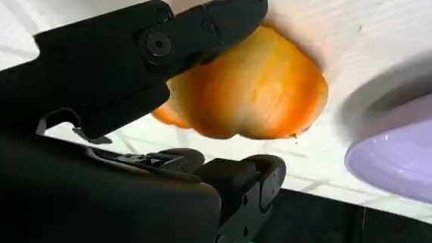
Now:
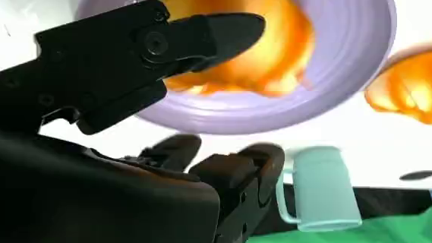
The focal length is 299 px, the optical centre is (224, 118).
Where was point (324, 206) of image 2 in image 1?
out of view
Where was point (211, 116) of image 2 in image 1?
out of view
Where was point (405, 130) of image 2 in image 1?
out of view
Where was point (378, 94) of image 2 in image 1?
out of view
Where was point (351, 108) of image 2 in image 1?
out of view
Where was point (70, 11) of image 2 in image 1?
[353, 90]
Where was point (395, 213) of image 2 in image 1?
out of view
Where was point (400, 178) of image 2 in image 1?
out of view
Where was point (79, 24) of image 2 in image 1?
on the gripper
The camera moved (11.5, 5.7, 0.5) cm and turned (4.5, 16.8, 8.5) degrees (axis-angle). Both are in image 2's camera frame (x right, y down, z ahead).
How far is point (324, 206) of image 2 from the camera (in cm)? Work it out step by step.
Same point in image 1: out of view, so can't triangulate
Depth by eye ≈ 34.8 cm
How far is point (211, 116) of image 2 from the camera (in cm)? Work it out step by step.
Same point in image 1: out of view, so can't triangulate
Depth by eye ≈ 27.5 cm
